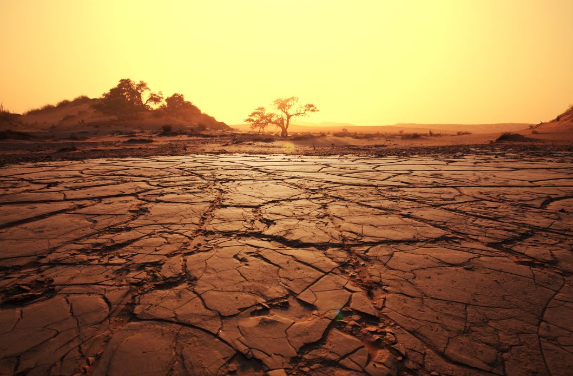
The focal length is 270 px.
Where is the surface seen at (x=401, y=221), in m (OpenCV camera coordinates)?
(1.10, 0.32, 2.50)

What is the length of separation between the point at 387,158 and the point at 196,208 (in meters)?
5.35

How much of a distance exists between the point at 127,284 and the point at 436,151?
28.5ft

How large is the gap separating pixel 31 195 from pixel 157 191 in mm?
1339

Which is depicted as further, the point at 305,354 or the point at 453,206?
the point at 453,206

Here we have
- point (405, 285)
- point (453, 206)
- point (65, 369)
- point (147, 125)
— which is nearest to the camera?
point (65, 369)

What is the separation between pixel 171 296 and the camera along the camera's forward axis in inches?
59.1

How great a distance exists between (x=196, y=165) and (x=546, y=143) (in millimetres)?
12516

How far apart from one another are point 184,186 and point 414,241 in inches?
121

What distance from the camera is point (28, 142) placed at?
10485mm

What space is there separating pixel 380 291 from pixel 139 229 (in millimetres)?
2032

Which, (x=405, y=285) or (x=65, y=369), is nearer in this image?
(x=65, y=369)

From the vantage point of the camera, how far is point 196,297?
1485 mm

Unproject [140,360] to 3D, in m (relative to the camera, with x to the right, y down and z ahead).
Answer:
(-0.60, 0.72, 1.12)

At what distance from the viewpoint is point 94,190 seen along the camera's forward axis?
355 cm

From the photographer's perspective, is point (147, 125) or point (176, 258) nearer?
point (176, 258)

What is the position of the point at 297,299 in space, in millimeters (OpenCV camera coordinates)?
(65, 620, 1457)

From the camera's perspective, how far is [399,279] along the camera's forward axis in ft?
5.25

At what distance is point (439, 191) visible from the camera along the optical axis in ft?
11.3

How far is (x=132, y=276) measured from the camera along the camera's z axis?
1701 mm

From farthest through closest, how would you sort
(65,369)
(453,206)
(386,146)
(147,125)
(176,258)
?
(147,125) > (386,146) > (453,206) > (176,258) > (65,369)

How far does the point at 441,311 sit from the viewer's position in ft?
4.35

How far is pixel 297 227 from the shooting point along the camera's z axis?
2.39 metres
